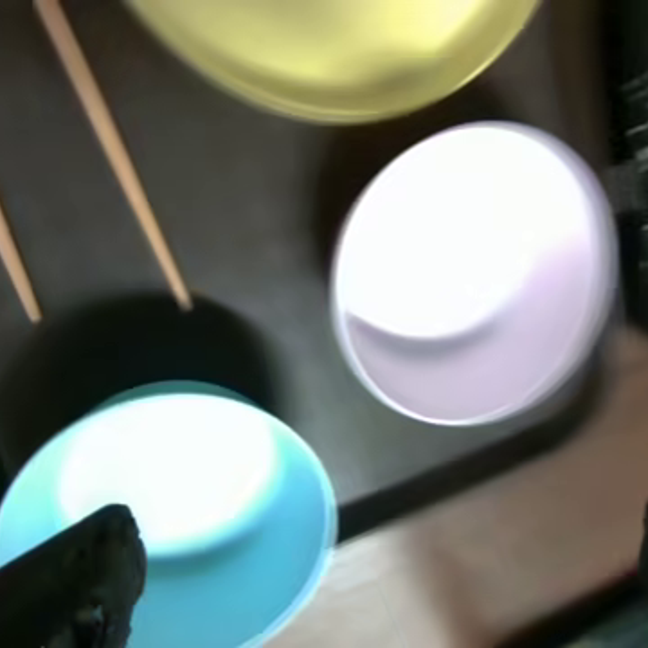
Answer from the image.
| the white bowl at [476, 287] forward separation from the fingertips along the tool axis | 7.4 in |
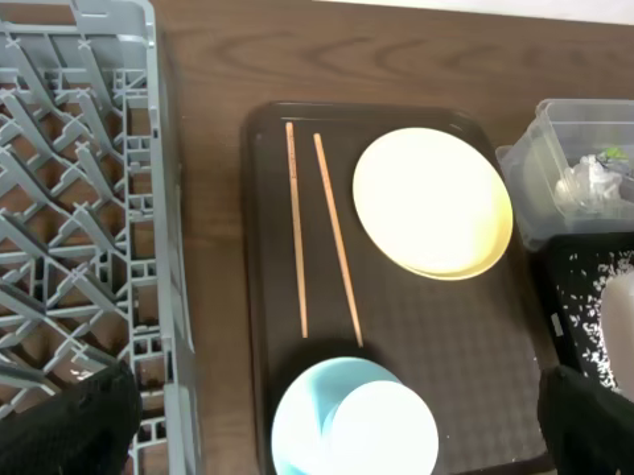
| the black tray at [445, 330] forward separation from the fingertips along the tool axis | 10.8 in |
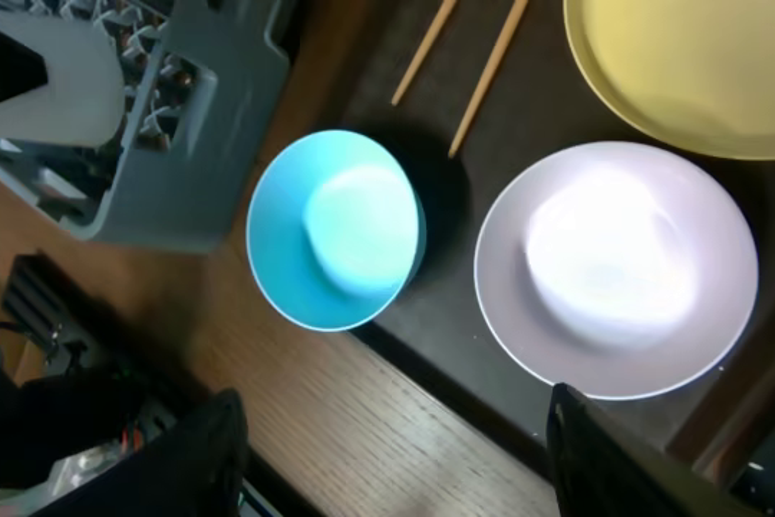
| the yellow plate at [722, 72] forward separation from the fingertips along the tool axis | 7.2 in |
